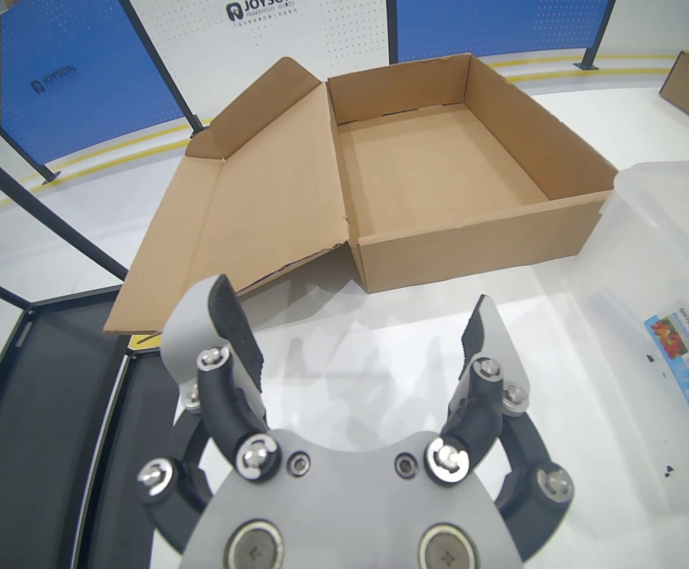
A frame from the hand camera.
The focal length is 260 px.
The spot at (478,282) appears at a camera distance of 8.7 in.
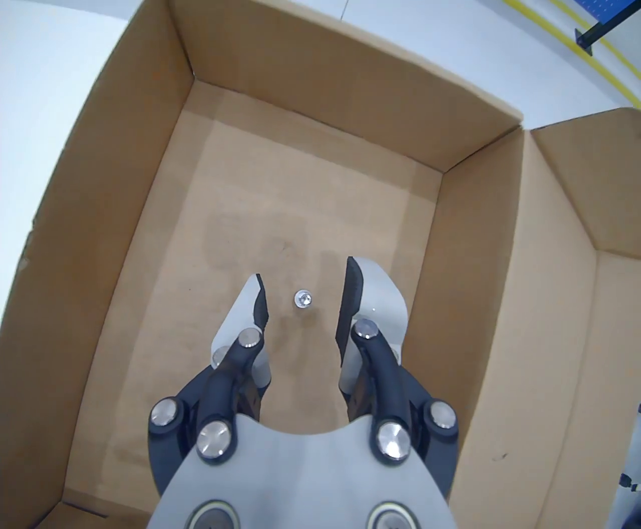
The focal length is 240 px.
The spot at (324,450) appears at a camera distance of 2.2 in.
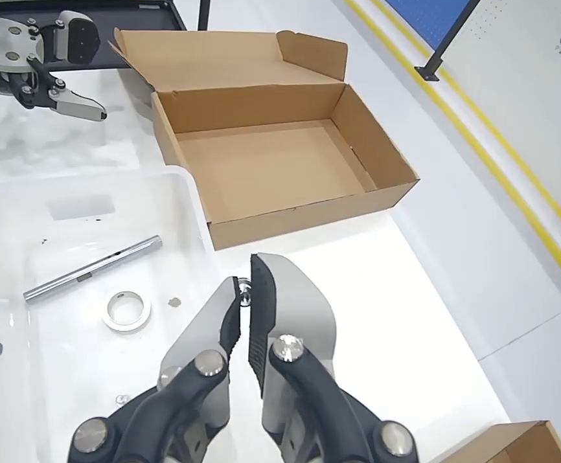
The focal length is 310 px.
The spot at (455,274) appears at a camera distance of 46.6 in.
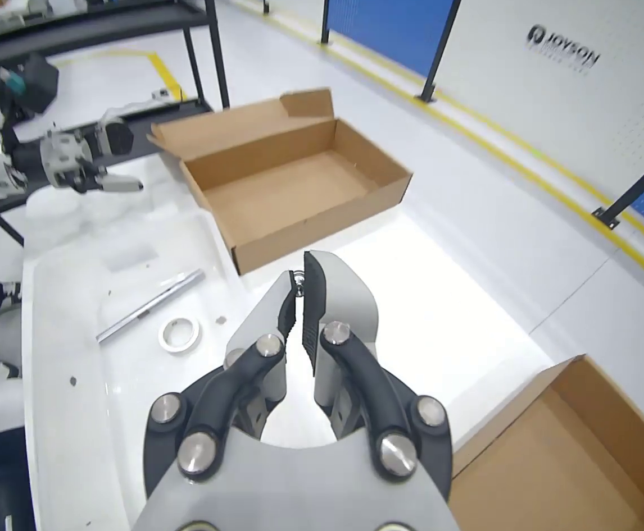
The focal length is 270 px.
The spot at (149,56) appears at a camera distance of 77.4 in.
